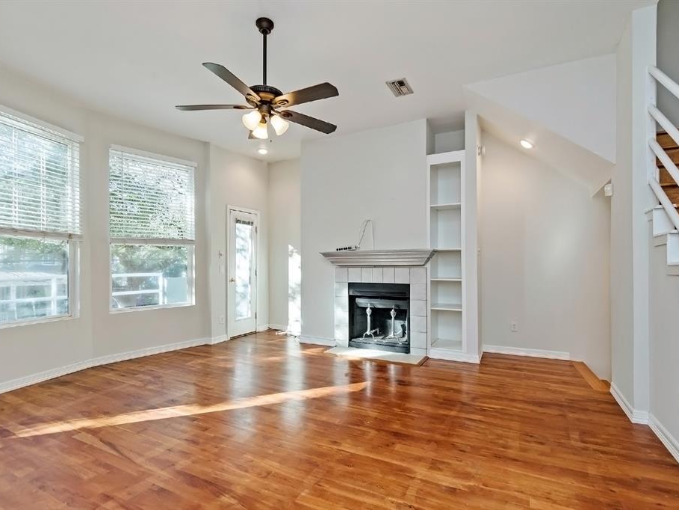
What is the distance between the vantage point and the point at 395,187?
5144mm

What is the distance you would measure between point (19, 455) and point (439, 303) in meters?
4.53

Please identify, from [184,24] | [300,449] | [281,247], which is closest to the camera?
[300,449]

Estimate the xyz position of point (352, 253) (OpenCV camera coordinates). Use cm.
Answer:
(17, -3, 521)

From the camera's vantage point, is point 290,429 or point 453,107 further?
point 453,107

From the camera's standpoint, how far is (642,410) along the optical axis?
2842 millimetres

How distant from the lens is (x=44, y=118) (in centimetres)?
405

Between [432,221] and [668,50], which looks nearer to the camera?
[668,50]

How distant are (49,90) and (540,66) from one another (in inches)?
199

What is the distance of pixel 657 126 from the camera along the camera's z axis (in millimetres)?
2995

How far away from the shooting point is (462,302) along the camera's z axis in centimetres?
470

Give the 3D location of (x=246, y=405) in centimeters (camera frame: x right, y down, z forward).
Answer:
(-79, 128, 323)

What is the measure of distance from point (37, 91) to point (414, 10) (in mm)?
3910

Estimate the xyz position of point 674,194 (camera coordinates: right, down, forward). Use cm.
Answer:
(239, -43, 273)

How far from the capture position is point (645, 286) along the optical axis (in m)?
2.83

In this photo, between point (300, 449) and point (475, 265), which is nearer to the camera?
point (300, 449)

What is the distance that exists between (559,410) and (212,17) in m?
4.15

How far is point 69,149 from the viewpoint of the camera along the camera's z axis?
4.33m

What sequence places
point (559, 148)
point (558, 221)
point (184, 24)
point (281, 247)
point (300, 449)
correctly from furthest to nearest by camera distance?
point (281, 247), point (558, 221), point (559, 148), point (184, 24), point (300, 449)

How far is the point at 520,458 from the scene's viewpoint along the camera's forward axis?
2364 mm

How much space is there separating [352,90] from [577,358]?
4.17m

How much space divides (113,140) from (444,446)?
5.02 meters

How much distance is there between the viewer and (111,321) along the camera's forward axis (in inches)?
186
